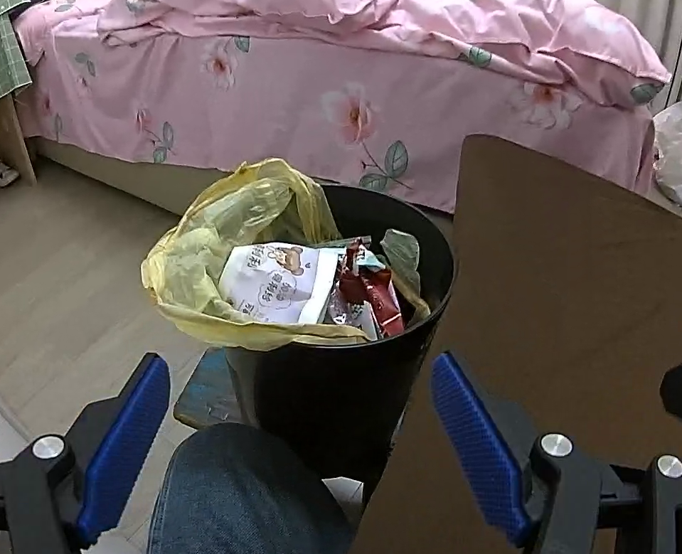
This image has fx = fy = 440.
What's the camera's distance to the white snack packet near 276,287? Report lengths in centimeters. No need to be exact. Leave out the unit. 34
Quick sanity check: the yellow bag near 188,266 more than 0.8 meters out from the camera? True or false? false
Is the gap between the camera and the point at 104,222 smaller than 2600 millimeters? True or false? true
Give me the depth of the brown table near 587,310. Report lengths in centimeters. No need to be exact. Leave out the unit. 31
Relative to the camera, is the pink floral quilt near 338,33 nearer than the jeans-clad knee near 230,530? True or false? false
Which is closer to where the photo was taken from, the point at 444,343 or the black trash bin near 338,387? point at 444,343
